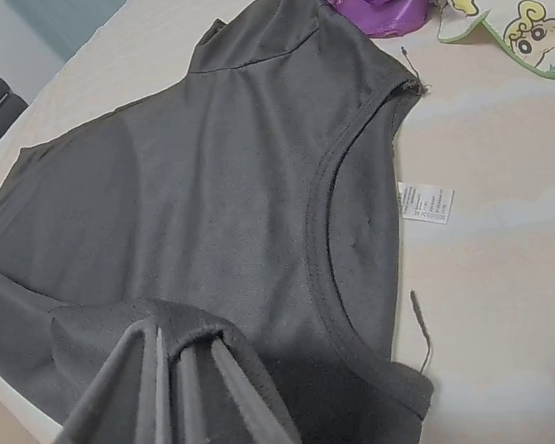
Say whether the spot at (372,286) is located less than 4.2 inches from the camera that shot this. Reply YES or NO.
NO

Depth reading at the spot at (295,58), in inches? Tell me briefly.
Around 11.8 inches.

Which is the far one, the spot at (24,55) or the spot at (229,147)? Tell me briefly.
The spot at (24,55) lies farther out.

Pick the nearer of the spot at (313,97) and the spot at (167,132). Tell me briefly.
It looks like the spot at (313,97) is nearer.

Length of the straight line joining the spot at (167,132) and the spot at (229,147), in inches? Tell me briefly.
The distance is about 3.6 inches.

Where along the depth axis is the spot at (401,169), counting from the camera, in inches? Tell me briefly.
Looks like 8.0 inches.

